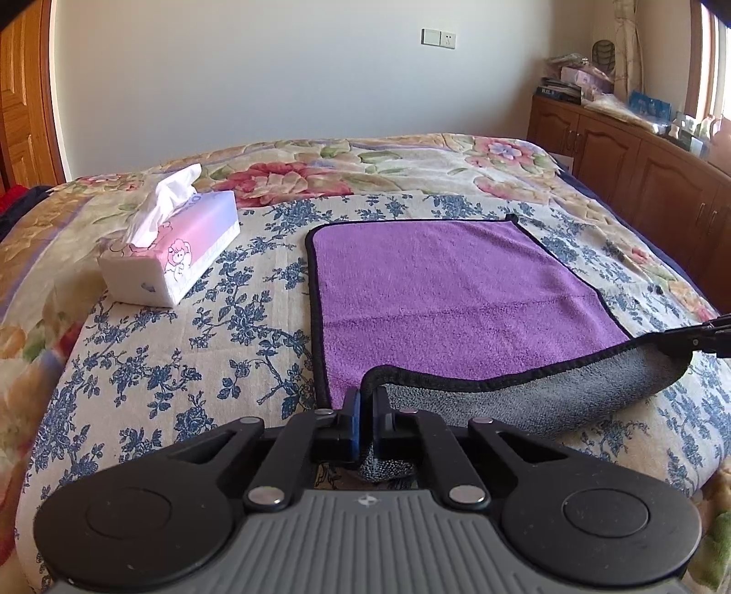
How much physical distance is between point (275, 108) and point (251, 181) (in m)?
0.912

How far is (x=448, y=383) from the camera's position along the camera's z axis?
176 millimetres

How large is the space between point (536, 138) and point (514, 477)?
180.2cm

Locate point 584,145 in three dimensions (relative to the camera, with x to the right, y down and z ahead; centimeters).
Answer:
(90.7, -72.2, 108.6)

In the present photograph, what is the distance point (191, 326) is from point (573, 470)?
25.4cm

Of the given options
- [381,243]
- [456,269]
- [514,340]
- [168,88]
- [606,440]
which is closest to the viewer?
[606,440]

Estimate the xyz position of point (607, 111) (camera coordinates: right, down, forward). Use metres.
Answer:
(0.933, -0.803, 0.901)

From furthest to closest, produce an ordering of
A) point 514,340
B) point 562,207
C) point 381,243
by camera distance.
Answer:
point 562,207, point 381,243, point 514,340

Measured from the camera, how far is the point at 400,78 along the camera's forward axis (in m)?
1.204

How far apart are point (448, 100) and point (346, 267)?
4.675ft

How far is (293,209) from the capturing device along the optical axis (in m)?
0.408

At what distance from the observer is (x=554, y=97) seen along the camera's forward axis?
1.172 meters

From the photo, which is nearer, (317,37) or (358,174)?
(358,174)

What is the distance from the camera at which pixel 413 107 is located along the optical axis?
4.276 feet

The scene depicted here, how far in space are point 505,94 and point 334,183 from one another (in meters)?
1.348

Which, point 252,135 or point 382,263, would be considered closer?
point 382,263

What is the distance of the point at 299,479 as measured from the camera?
2.64 inches

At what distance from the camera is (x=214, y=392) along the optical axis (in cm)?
19.0

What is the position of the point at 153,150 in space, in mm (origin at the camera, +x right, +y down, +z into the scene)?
(-960, -739, 1158)

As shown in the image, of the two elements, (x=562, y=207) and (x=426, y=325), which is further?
(x=562, y=207)

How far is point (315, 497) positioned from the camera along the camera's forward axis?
6.0 centimetres

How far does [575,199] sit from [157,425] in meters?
0.765

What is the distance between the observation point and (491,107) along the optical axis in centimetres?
133.7
